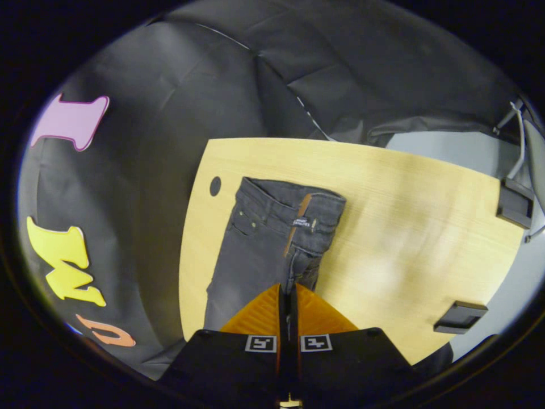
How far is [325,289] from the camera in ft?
0.790

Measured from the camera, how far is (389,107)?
62.0 centimetres

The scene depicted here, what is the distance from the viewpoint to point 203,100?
44.3 cm

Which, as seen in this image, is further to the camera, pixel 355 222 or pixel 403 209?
pixel 355 222

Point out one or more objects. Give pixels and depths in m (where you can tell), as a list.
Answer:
- grey chair (538, 165)
- table (405, 227): 0.181 m

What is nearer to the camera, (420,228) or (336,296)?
(420,228)

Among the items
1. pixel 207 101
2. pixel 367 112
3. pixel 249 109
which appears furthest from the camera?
pixel 367 112

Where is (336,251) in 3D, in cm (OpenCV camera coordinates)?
(9.0, 7.6, 23.9)

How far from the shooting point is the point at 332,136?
3.030ft

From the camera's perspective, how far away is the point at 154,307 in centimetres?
49.9

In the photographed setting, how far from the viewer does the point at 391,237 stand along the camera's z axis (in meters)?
0.191

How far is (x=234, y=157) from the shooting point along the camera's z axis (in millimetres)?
439

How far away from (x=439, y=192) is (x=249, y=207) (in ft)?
1.042

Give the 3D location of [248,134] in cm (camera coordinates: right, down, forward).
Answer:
(-8.8, -27.6, 59.1)

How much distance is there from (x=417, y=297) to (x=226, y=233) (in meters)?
0.385

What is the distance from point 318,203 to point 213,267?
1.230ft

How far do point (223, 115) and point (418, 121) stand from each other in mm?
964

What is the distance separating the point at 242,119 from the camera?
21.60 inches
